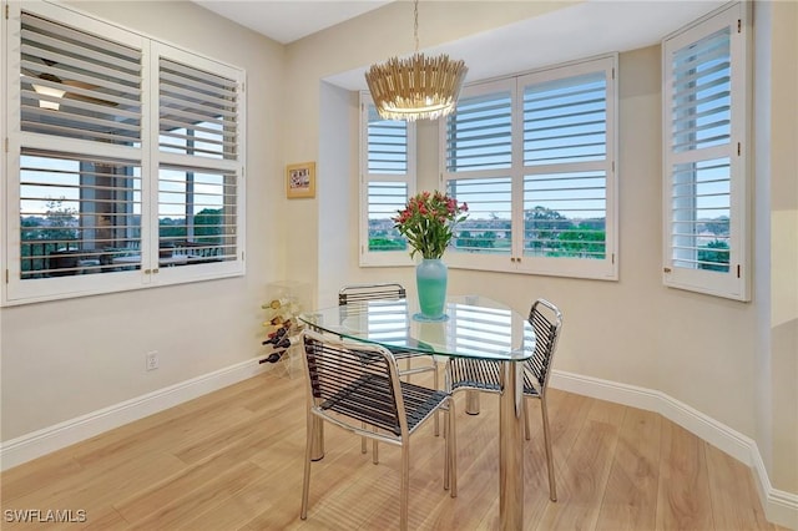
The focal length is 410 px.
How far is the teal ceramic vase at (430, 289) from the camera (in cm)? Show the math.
Opposite edges: (432, 259), (432, 320)
Actual span ≈ 32.8 cm
Apparent span = 320 - 259 = 61 px
Depth = focal length * actual span / apparent span = 410 * 32.8 / 61 = 220.5 cm
